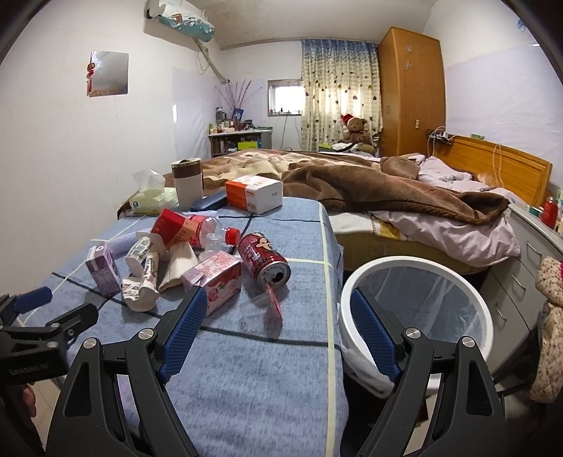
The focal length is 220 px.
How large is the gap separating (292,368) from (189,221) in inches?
9.59

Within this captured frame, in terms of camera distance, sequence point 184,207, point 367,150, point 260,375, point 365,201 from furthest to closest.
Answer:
point 367,150 → point 365,201 → point 184,207 → point 260,375

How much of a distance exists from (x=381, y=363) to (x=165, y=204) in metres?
0.62

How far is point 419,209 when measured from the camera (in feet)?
2.06

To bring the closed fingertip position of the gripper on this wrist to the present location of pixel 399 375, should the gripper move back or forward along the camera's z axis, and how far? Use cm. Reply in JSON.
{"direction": "back", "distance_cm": 7.3}

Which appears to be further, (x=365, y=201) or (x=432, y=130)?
(x=432, y=130)

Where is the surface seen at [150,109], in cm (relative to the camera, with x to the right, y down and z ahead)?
(-109.1, -108.2, 142.9)

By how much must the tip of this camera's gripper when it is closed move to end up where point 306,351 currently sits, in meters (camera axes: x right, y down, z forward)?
(0.030, 0.085, 0.070)

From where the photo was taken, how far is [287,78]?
2.30 meters

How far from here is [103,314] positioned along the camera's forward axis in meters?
0.22

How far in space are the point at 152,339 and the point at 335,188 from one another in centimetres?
81.8

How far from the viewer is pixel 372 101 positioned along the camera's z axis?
212.1cm

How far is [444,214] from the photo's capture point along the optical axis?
0.59m

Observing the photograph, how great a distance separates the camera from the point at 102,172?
44.20 inches

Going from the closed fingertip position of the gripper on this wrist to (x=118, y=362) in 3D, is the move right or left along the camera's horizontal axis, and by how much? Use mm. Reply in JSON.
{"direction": "left", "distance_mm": 62}

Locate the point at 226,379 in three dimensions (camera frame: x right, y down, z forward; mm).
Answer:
(-47, 139, 169)

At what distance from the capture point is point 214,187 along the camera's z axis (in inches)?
36.76

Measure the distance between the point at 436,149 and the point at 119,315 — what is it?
2.29 metres

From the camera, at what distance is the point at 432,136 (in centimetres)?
142.9

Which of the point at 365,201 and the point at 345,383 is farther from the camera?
the point at 365,201

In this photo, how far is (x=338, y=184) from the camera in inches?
31.38

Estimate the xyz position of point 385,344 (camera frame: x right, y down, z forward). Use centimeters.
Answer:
(4.4, 4.5, 7.2)

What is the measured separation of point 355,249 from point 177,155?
197.2cm

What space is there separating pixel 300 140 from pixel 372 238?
7.643 feet

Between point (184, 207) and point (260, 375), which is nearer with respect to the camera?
point (260, 375)

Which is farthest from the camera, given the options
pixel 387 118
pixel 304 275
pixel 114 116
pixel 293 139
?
pixel 293 139

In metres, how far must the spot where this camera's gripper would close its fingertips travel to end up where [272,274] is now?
0.15
